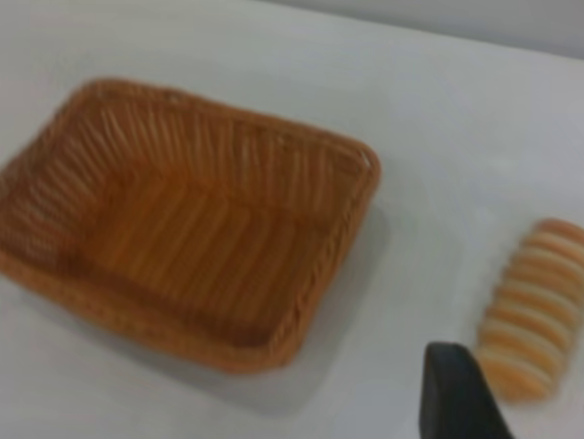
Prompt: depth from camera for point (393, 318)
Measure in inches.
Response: 19.5 inches

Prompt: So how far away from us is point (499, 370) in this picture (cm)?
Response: 42.4 centimeters

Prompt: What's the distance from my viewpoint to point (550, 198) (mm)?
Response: 536 millimeters

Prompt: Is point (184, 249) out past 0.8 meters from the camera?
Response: no

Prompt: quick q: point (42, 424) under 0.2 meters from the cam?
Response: no

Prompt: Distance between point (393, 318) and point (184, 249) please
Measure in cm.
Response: 19.4 centimeters

